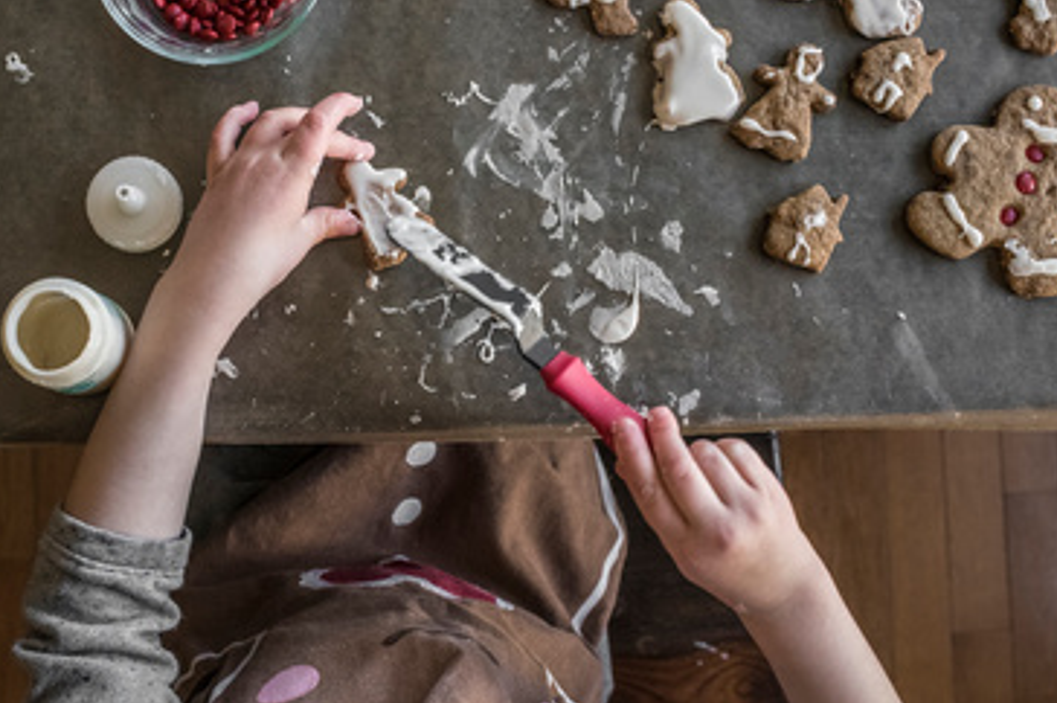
**Question:** Could you estimate how far pixel (564, 245) is from the camera, in cm?
**Answer:** 85.8

**Question:** I'd like the distance from the camera to the white plastic jar. [cm]
**Answer:** 81.6

**Question:** what's the real distance the white plastic jar seen at (65, 335) to pixel (532, 274)
[cm]
**Answer:** 21.5

**Question:** I want to know how far pixel (933, 88) is from the camera. [cm]
**Answer:** 86.8

**Question:** what is distance of pixel (532, 274) to the camera
[cm]
**Answer:** 85.6

